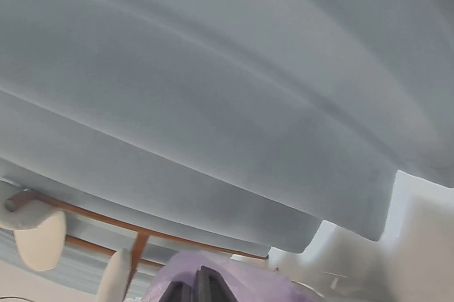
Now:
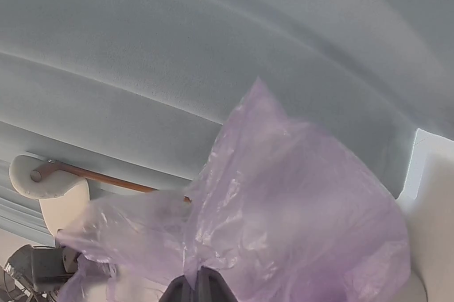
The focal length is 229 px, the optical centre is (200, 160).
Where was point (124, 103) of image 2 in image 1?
[103, 139]
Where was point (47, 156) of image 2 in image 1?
[23, 184]
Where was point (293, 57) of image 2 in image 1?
[276, 104]
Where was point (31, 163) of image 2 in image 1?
[7, 190]
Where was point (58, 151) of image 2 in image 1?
[35, 181]
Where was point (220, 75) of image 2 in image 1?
[200, 122]
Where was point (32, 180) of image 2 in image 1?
[6, 209]
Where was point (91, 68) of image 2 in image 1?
[69, 107]
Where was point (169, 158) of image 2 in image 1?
[147, 197]
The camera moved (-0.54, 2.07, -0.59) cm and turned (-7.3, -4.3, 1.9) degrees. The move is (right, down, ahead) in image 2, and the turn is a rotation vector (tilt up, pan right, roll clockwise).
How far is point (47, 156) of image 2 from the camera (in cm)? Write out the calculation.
Match in image 1: (23, 184)
Lens distortion: too large to triangulate
Depth by eye ≈ 50.0 cm
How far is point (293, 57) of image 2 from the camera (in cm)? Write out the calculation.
Match in image 1: (276, 104)
Lens distortion: too large to triangulate
Depth by eye ≈ 25.1 cm
